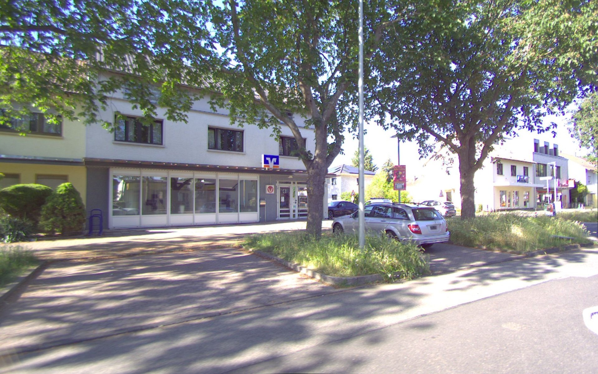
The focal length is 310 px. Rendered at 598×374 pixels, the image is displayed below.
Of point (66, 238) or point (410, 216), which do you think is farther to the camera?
point (66, 238)

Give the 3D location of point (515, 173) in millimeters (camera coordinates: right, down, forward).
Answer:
(25132, -1766, 35943)

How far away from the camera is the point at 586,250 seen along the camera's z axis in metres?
9.16

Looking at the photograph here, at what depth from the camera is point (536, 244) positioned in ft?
31.4

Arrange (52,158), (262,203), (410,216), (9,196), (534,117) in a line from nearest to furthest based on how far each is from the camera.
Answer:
1. (410,216)
2. (9,196)
3. (534,117)
4. (52,158)
5. (262,203)

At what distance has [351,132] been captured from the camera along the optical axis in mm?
13988

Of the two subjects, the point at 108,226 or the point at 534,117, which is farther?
the point at 108,226

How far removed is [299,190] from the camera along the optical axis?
949 inches

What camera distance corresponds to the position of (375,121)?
1380 cm

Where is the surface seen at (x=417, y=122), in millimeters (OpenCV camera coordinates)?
(4175, -2278, 10983)

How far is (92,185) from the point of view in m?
14.2

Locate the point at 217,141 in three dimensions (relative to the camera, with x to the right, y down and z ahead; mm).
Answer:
(-4937, -2690, 18165)

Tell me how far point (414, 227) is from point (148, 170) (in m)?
12.7

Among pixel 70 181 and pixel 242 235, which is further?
pixel 70 181

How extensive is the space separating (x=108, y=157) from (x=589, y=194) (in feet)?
246

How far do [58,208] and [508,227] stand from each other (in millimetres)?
15766

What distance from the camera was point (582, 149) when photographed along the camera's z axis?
2556 centimetres

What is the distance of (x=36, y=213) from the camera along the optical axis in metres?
11.6

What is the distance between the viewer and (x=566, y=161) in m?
55.4

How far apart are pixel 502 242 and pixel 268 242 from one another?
24.2ft

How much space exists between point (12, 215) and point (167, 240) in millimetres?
6301

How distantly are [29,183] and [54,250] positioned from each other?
21.0 ft

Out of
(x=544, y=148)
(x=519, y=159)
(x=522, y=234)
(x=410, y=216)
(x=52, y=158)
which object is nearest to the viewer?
(x=410, y=216)
